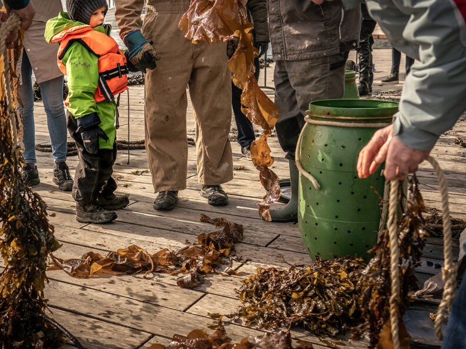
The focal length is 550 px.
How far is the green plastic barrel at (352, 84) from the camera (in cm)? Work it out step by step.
Endpoints: (351, 70), (351, 98)
Real span ~ 24.5 cm
Span in pixels = 98 - 70 = 28 px
Distance = focal length * real span / span in pixels = 550 * 24.5 / 28 = 481.2 cm
